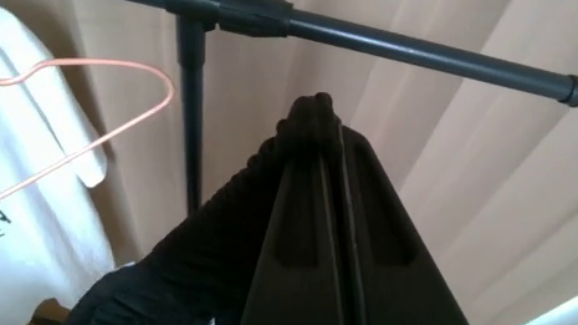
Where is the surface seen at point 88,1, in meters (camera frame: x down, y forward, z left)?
(-0.228, 0.572, 0.285)

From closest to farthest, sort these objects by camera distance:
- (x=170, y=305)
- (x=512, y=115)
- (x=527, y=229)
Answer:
(x=170, y=305)
(x=512, y=115)
(x=527, y=229)

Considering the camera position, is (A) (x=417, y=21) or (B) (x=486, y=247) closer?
(A) (x=417, y=21)

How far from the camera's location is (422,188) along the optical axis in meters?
0.828

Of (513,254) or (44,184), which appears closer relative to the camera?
(44,184)

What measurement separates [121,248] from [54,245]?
28.0cm

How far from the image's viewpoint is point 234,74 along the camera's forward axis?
0.688m

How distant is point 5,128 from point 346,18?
513mm

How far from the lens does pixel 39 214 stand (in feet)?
2.348

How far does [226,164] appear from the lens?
2.851 feet

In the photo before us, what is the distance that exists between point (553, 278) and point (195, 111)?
1.090 metres

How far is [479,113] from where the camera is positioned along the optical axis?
0.667m

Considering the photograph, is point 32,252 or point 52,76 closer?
point 52,76

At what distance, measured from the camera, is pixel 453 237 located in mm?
947

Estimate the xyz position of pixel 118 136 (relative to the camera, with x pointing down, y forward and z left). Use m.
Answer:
(-0.051, 0.776, 0.325)

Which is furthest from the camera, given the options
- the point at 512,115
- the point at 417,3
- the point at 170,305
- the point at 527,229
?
the point at 527,229

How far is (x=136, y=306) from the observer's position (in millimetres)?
192

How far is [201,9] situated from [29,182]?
53.7cm

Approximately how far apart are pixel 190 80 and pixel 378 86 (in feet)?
1.259

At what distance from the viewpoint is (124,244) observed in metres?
1.043

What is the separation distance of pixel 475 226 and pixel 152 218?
2.540 feet

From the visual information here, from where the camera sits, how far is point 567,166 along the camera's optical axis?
733 millimetres

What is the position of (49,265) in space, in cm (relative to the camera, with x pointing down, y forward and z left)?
(20.0, 79.6, 46.8)
